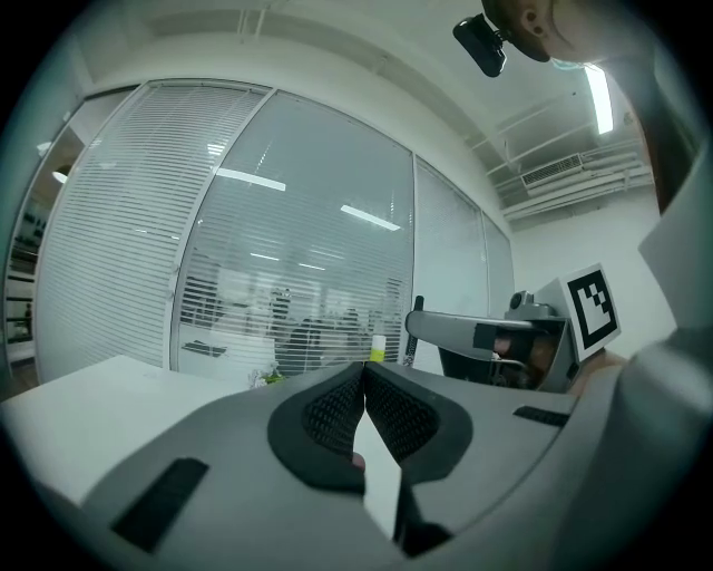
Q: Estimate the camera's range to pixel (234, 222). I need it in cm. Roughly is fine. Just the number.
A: 55
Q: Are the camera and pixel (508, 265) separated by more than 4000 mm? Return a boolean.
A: False
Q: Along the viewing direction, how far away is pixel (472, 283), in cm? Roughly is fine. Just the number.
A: 128
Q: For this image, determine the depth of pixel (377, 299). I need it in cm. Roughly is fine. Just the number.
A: 81
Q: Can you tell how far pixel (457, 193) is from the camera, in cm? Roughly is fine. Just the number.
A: 136
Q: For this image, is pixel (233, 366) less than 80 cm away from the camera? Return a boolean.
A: True
